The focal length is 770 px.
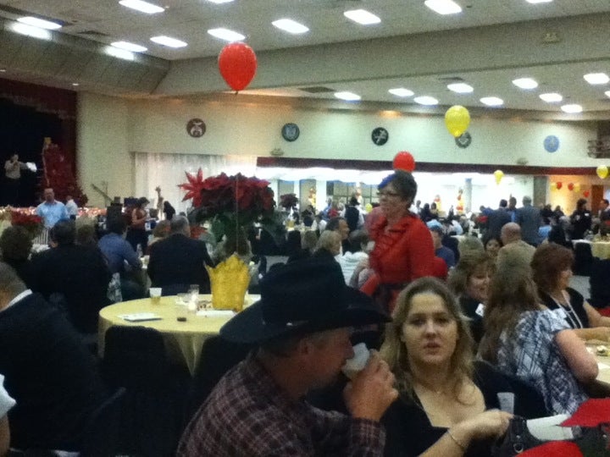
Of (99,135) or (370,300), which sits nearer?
(370,300)

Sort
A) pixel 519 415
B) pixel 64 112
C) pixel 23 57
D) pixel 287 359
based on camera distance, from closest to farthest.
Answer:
pixel 287 359
pixel 519 415
pixel 23 57
pixel 64 112

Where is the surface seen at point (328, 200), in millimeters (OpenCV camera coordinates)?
(654, -773, 21484)

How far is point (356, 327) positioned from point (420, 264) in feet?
8.63

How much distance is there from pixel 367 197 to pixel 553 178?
6.49 m

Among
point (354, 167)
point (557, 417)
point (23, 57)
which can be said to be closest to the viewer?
point (557, 417)

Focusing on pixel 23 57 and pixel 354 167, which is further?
pixel 354 167

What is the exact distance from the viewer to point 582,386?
332 centimetres

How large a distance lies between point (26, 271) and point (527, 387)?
404 cm

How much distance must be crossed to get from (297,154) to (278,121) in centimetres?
103

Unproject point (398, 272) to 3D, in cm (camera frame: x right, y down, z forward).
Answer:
(52, 24, 425)

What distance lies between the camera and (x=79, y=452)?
2945 mm

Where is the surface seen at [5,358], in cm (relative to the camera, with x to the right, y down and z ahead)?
(-116, 50, 297)

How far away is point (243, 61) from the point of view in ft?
27.9

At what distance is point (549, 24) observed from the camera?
12.4 metres

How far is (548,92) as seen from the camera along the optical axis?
61.2 feet

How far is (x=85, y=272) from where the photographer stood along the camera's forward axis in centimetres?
571

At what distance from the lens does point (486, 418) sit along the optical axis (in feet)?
6.81

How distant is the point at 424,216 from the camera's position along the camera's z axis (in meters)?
15.9

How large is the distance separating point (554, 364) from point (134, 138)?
54.1 ft

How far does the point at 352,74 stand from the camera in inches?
571

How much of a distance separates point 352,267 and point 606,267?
7.48 ft
